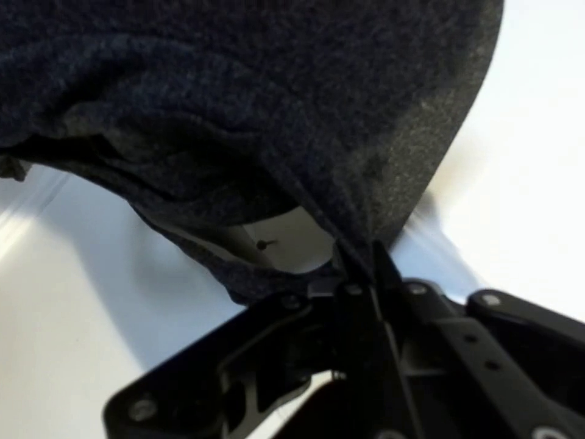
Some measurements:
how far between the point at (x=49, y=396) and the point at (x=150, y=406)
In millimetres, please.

281

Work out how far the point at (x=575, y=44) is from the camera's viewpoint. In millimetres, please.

231

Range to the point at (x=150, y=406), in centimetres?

8.4

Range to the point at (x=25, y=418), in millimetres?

314

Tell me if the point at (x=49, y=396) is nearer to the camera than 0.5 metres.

yes

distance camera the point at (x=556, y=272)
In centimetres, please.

20.7

